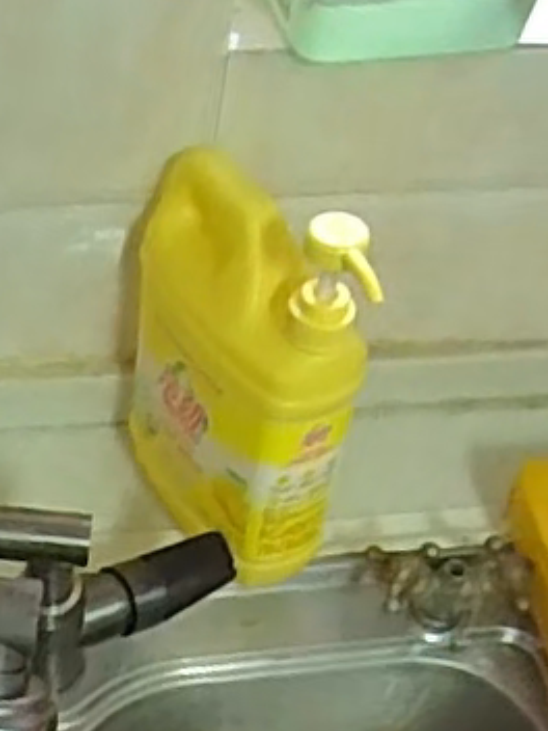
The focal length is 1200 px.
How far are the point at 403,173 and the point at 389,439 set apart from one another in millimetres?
201

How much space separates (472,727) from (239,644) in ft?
0.529

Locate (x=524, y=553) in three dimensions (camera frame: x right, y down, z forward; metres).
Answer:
(0.150, 0.114, 0.730)

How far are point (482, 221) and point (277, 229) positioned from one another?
17.9 centimetres

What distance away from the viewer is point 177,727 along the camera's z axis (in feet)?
2.350

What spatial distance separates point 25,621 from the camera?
39.3 cm

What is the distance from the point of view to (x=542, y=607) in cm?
70.8

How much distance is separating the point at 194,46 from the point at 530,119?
0.198 m

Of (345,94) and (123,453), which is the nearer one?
(345,94)

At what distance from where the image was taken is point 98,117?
63.0 centimetres

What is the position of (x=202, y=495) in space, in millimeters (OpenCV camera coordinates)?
(-40, 73, 674)

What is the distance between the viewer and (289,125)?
66.7 centimetres

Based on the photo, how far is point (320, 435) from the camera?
0.613 m

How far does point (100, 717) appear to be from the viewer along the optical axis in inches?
26.17

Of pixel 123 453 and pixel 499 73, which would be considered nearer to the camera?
pixel 499 73

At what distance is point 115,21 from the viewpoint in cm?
59.4

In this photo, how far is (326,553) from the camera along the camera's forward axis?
760 millimetres

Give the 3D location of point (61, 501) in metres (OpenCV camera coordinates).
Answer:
(-0.133, 0.085, 0.740)

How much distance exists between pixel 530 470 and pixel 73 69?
1.198 feet

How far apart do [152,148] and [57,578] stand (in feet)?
0.757

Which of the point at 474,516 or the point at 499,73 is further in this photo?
the point at 474,516
